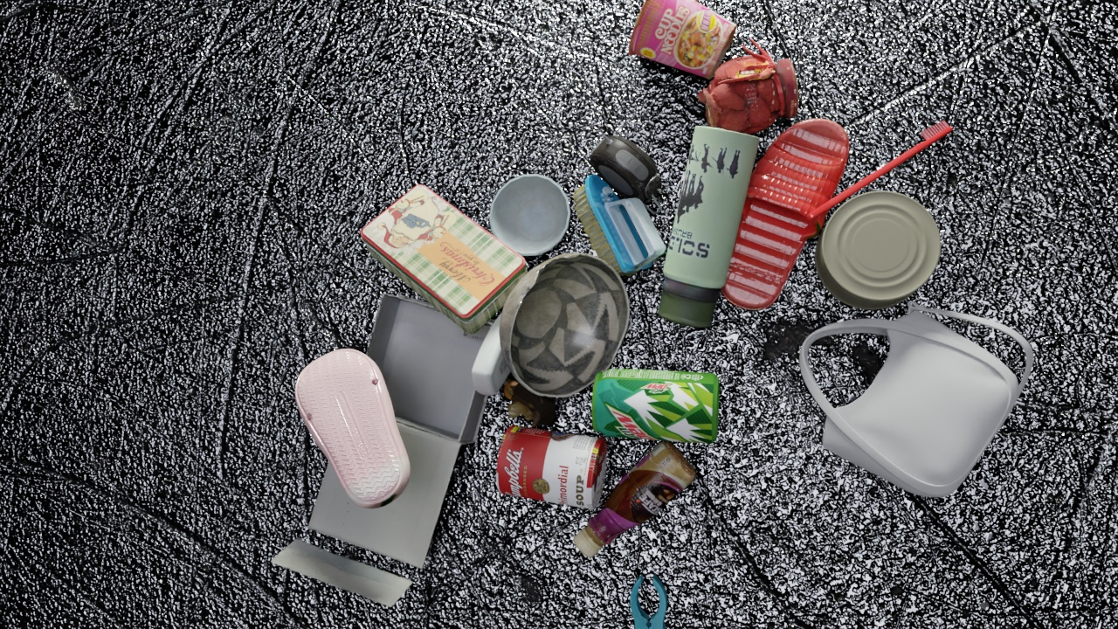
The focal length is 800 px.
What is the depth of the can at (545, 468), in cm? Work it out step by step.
Edges: (497, 458), (605, 477)
Physical span ≈ 13.4 cm
Span in the image = sqrt((605 - 497)^2 + (477 - 458)^2) = 110 px
Distance from the camera = focal length * physical span / span in the image = 800 * 13.4 / 110 = 97.5 cm
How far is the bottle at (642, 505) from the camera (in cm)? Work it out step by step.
Edges: (581, 553), (682, 454)
Physical span ≈ 17.0 cm
Span in the image = sqrt((682 - 581)^2 + (553 - 454)^2) = 141 px
Distance from the camera = focal length * physical span / span in the image = 800 * 17.0 / 141 = 96.5 cm
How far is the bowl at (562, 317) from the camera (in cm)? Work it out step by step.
Edges: (564, 254), (563, 397)
Physical span ≈ 17.4 cm
Span in the image = sqrt((564 - 563)^2 + (397 - 254)^2) = 143 px
Distance from the camera = focal length * physical span / span in the image = 800 * 17.4 / 143 = 97.3 cm
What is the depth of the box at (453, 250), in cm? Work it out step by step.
Edges: (381, 212), (501, 308)
Physical span ≈ 19.5 cm
Span in the image = sqrt((501 - 381)^2 + (308 - 212)^2) = 154 px
Distance from the camera = focal length * physical span / span in the image = 800 * 19.5 / 154 = 101.3 cm
